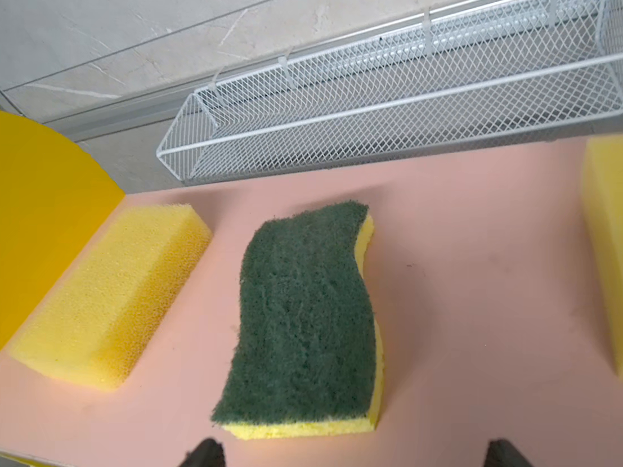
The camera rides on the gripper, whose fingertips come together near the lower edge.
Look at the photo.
**Depth estimate for the unsqueezed yellow sponge at column 84, row 335, please. Roughly is fine.**
~203 mm

**Which side of the fingers is the unsqueezed yellow sponge at column 84, row 335 on, and how far over? Roughly is fine.**
143 mm left

